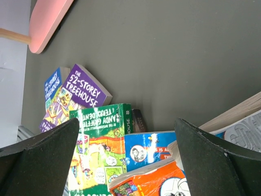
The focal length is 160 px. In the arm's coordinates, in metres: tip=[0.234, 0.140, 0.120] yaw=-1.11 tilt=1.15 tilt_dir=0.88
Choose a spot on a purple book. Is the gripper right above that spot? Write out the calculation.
Purple book: pixel (87, 87)
Spot straight below the gripper: (177, 120)
Error right in the picture: about -0.188 m
Error up in the picture: about 0.066 m
Picture right, in the arm's axes = (cos(yaw), sin(yaw)) = (cos(-1.11), sin(-1.11)) = (0.445, -0.896)
Picture up, in the arm's axes = (-sin(yaw), cos(yaw)) = (0.896, 0.445)
Move = error right * picture right + error up * picture up = -0.188 * (0.445, -0.896) + 0.066 * (0.896, 0.445) = (-0.025, 0.198) m
New position = tip + move = (0.234, 0.140) + (-0.025, 0.198) = (0.209, 0.338) m
Length of the move = sqrt((-0.025)^2 + 0.198^2) = 0.200 m
Lined up (within 0.02 m)? 0.200 >= 0.02, so no
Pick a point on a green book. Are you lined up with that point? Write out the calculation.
Green book: pixel (100, 122)
Spot straight below the gripper: (177, 120)
Error right in the picture: about -0.120 m
Error up in the picture: about -0.005 m
Picture right, in the arm's axes = (cos(yaw), sin(yaw)) = (cos(-1.11), sin(-1.11)) = (0.445, -0.896)
Picture up, in the arm's axes = (-sin(yaw), cos(yaw)) = (0.896, 0.445)
Move = error right * picture right + error up * picture up = -0.120 * (0.445, -0.896) + (-0.005) * (0.896, 0.445) = (-0.058, 0.105) m
New position = tip + move = (0.234, 0.140) + (-0.058, 0.105) = (0.176, 0.245) m
Length of the move = sqrt((-0.058)^2 + 0.105^2) = 0.120 m
Lined up (within 0.02 m)? 0.120 >= 0.02, so no
